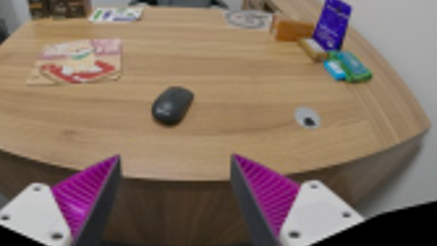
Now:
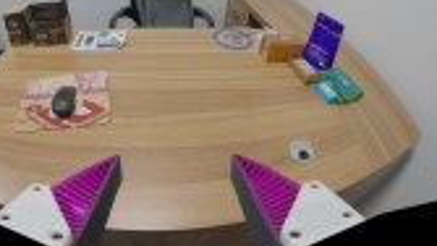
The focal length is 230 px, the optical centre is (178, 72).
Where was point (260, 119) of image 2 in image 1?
[266, 86]
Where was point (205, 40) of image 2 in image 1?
[218, 19]
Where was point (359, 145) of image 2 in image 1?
[367, 121]
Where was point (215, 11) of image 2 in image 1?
[232, 1]
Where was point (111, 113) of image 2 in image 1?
[121, 72]
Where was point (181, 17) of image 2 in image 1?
[198, 2]
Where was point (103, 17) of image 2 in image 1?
[122, 1]
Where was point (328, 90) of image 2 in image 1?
[336, 67]
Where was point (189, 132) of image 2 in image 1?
[195, 91]
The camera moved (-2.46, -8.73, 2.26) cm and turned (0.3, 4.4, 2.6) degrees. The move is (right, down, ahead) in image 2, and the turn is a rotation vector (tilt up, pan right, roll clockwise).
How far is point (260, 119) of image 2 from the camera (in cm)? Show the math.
In image 1: (266, 86)
Lens distortion: too large to triangulate
Depth by eye ≈ 53.4 cm
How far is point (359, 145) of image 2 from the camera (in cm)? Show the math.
In image 1: (367, 121)
Lens distortion: too large to triangulate
Depth by eye ≈ 44.6 cm
